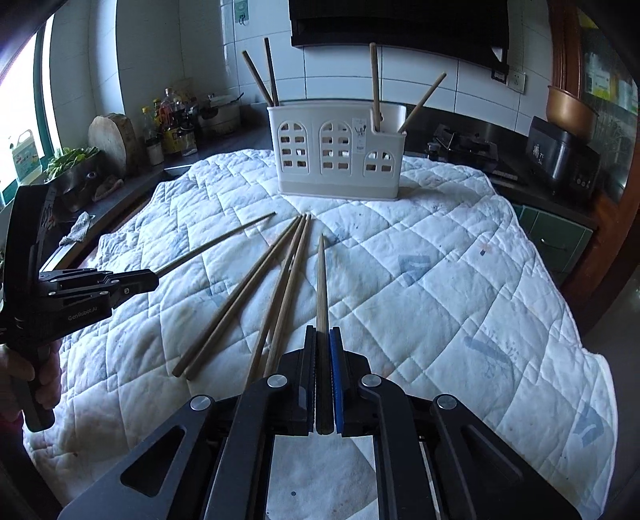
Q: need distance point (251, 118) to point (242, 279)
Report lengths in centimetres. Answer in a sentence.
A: A straight line from point (251, 118) to point (242, 279) would be 107.5 centimeters long.
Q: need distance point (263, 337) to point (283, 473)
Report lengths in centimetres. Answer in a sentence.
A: A straight line from point (263, 337) to point (283, 473) would be 11.1 centimeters long.
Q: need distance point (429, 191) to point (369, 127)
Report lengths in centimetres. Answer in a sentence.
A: A straight line from point (429, 191) to point (369, 127) would be 17.0 centimeters long.
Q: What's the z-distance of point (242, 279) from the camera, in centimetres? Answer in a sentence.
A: The camera is separated from point (242, 279) by 25.0 centimeters.
